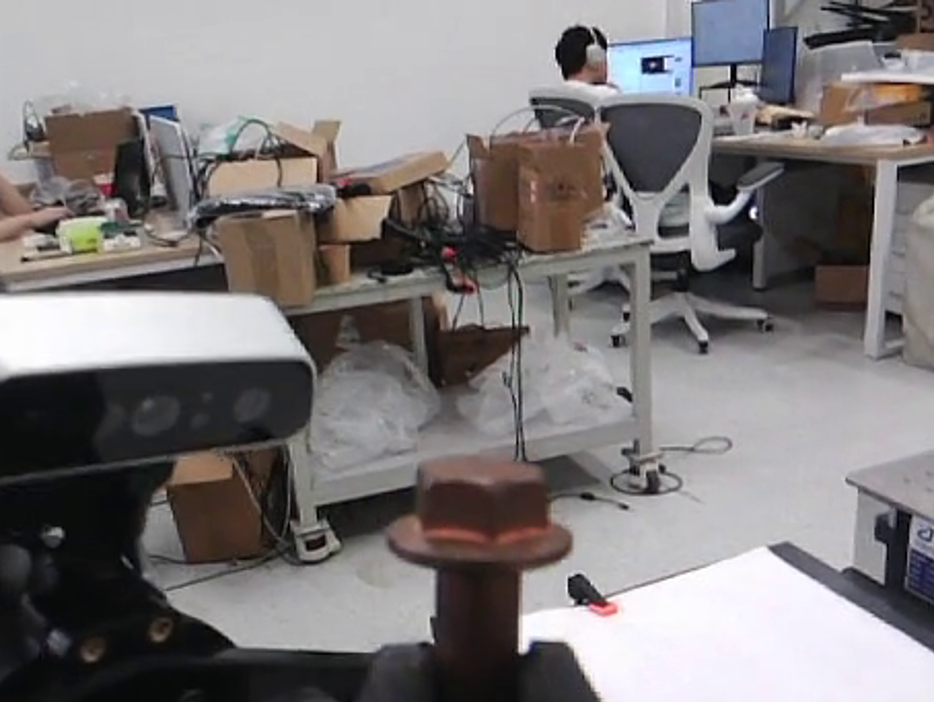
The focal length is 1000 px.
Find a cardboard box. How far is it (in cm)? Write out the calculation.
Position in the image: (81, 138)
Edges: (90, 114), (96, 179)
Size in the image = sqrt((96 - 90)^2 + (179 - 114)^2) = 65 px
Physical size ≈ 22.0 cm
Distance from the camera = focal length * physical size / size in the image = 1000 * 22.0 / 65 = 338.5 cm
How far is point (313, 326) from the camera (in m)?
2.712
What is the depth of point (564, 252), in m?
2.548
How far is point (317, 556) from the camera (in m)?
2.474
